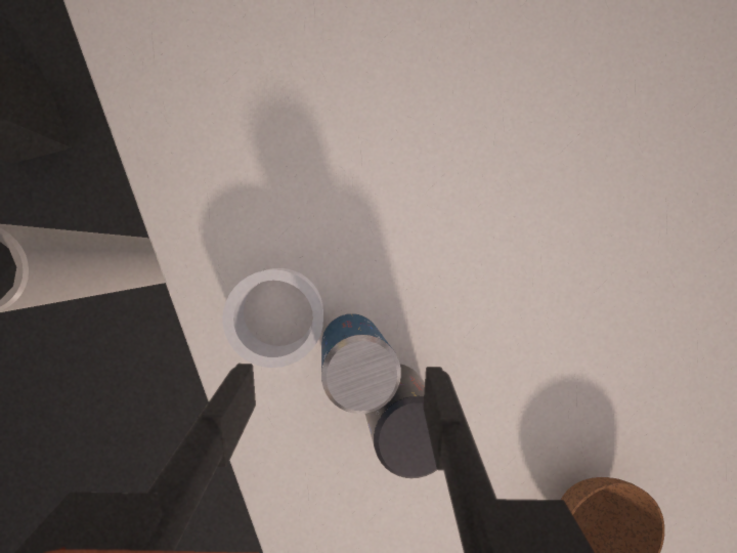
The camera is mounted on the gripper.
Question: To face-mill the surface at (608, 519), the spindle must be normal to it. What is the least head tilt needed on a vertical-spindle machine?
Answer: 44°

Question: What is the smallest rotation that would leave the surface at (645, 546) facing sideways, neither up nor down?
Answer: 17°

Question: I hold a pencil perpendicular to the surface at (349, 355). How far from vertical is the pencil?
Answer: 0°

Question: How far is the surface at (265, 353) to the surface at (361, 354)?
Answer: 12.3 centimetres

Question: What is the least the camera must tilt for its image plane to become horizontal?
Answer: 8°

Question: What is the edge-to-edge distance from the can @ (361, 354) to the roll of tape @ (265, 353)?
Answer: 0.6 centimetres

